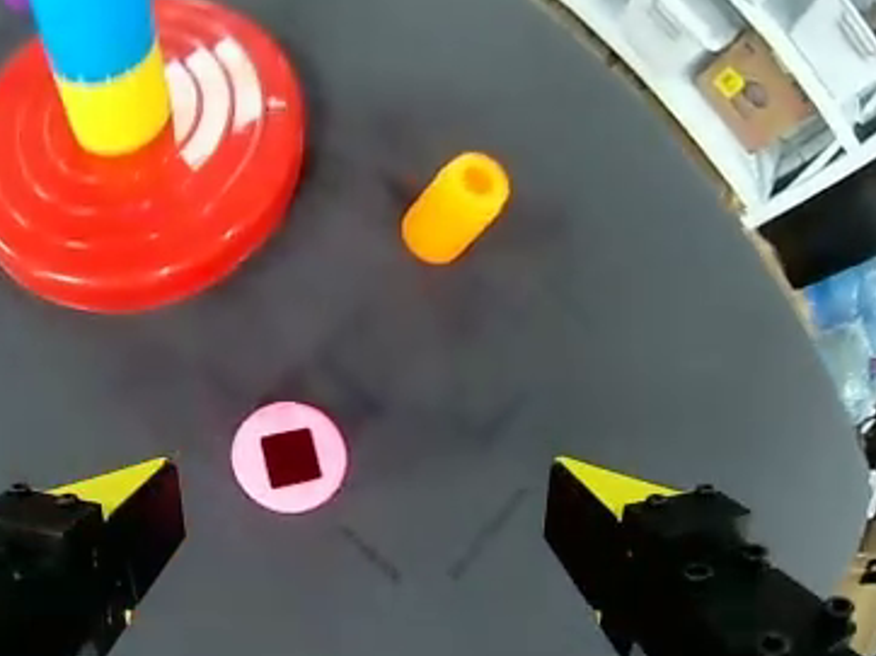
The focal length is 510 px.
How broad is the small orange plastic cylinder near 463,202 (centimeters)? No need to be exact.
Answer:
3
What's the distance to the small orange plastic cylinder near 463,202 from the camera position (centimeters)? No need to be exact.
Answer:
19
